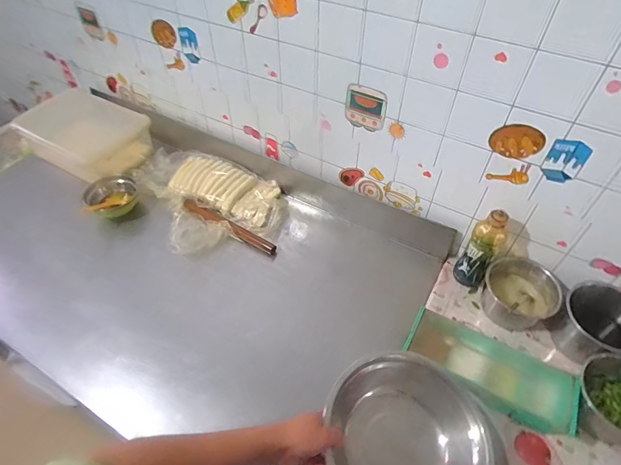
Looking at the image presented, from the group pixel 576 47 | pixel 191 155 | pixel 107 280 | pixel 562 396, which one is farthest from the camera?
pixel 191 155

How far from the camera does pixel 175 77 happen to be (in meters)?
1.112

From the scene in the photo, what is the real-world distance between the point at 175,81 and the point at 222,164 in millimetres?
262

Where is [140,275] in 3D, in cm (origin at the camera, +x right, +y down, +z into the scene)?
(-43.9, 11.1, 102.1)

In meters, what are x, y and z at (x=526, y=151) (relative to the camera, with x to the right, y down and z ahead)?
(0.404, -0.152, 0.736)

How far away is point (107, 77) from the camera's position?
1.255m

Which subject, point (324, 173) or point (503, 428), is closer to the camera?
point (503, 428)

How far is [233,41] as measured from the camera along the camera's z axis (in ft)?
3.017

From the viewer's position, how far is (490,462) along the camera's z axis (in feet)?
1.813

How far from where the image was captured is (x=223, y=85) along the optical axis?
104.1cm

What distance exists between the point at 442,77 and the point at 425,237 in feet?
1.584

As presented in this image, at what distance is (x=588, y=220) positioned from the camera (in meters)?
0.767

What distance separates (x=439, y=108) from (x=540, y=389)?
56.1 centimetres

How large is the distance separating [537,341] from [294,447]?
63.5cm

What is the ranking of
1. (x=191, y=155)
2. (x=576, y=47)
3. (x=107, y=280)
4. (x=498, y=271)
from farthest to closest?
(x=191, y=155), (x=107, y=280), (x=498, y=271), (x=576, y=47)

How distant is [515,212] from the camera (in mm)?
831

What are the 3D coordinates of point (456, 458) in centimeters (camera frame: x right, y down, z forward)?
(21.1, 32.6, 56.9)

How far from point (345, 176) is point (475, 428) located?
0.642m

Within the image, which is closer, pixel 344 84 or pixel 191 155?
pixel 344 84

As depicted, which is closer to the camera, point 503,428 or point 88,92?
point 503,428

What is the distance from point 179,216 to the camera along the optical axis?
1004mm

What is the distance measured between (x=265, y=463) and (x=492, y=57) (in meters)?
0.703

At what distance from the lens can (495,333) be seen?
87.8 centimetres
